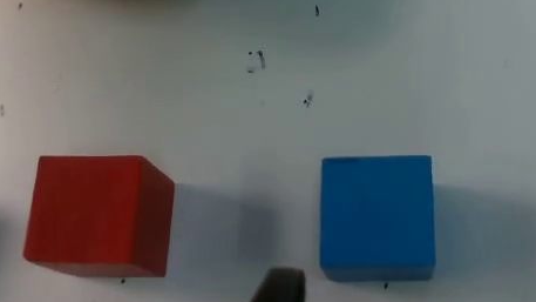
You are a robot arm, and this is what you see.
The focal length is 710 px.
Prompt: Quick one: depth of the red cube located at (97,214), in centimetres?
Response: 32.7 cm, roughly.

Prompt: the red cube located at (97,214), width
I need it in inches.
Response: It's about 2.7 in across.

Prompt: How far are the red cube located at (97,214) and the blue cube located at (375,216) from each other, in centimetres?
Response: I get 12.6 cm.

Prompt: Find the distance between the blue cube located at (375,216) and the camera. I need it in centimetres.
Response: I'd say 31.6 cm.

